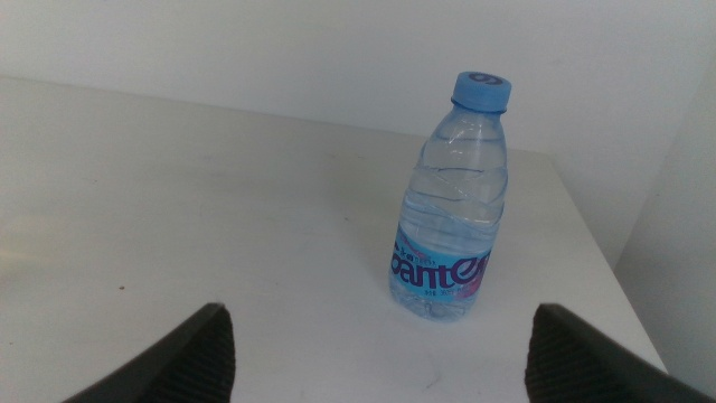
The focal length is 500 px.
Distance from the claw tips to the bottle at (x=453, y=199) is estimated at 19.2 centimeters.
